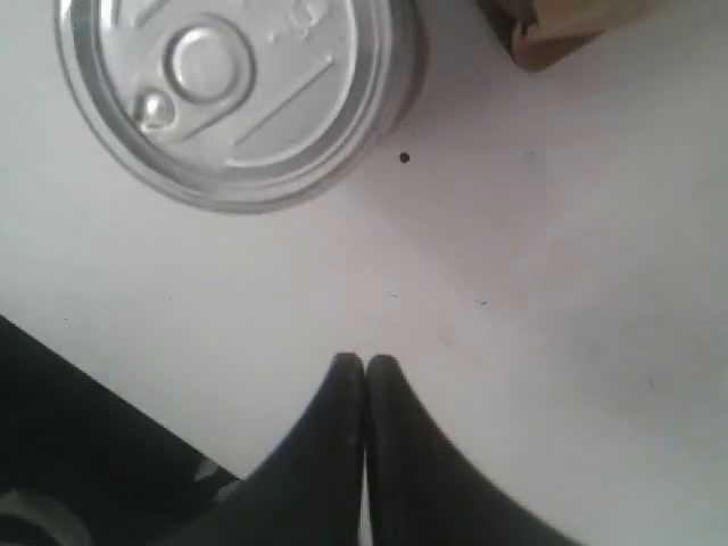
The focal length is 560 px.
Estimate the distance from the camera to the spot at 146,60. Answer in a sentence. The spot at 146,60 sits about 0.123 metres away.
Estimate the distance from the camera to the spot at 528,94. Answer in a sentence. The spot at 528,94 sits about 0.222 metres away.
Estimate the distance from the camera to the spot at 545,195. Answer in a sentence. The spot at 545,195 sits about 0.232 metres away.
